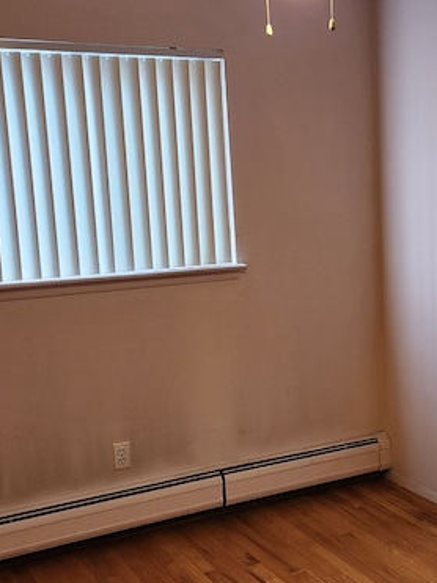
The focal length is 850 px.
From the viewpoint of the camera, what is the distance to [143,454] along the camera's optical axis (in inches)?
152

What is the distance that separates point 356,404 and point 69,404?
1430 mm

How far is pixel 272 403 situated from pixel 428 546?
1.02m

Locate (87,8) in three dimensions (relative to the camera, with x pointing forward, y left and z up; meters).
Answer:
(3.60, 0.52, 1.14)

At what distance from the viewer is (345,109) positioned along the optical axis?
161 inches

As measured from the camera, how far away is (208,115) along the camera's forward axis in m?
3.87

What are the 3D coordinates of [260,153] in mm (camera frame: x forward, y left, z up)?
(3941, -196, 629)

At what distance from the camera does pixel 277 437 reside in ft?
13.5

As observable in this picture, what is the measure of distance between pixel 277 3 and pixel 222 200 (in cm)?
92

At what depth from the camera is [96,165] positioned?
371 cm

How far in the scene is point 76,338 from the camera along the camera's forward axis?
12.1 ft

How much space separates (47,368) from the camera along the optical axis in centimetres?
367

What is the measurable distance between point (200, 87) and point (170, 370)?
1260mm

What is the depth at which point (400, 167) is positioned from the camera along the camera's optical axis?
3.99 m

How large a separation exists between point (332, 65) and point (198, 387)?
1630mm

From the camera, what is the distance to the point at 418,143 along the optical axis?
12.6 feet

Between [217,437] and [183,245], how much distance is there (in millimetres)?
902

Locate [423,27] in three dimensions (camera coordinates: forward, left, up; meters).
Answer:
(3.73, -0.90, 1.16)
